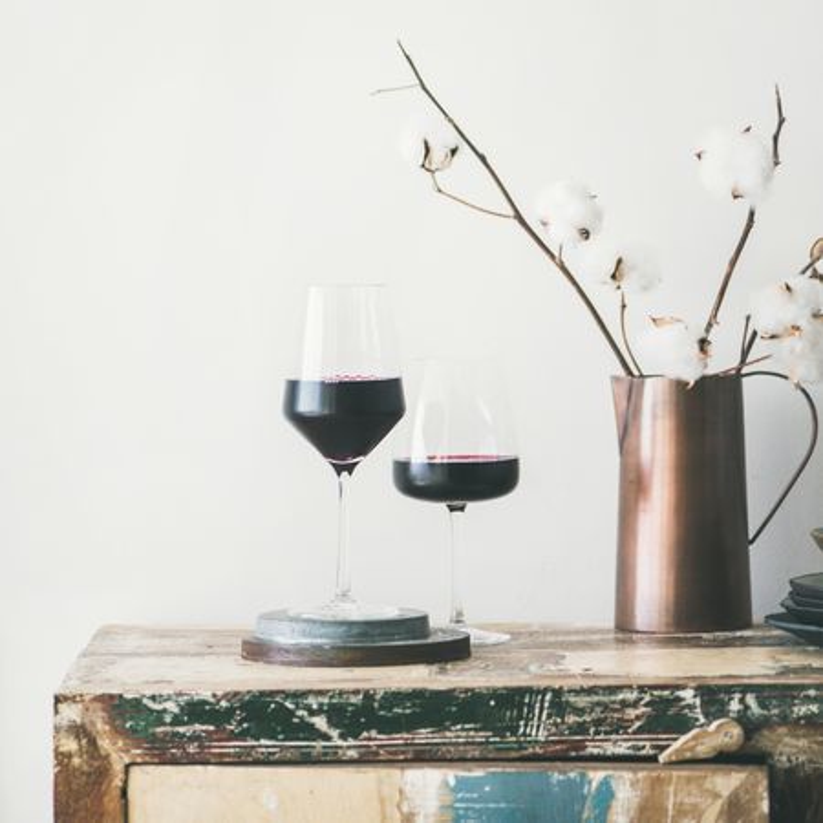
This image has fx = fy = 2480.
How long is the copper pitcher in actual size?
=> Approx. 0.18 m.
The tall wine glass at <346, 403> — how long is it?
=> Approx. 0.24 m.
What is the true length of the wine glass stem at <342, 542>, not its size in pixels?
=> Approx. 0.09 m.
Along whichever side is longest, how long is the shorter wine glass at <459, 454>?
=> Approx. 0.21 m.
Need to know how long the round slate coaster at <361, 651> is before moving on.
=> Approx. 0.16 m.
Can you tell how far the copper pitcher is from the camera?
=> Approx. 1.85 m.
At what distance from the camera does the shorter wine glass at <459, 454> appear?
=> Approx. 1.83 m.
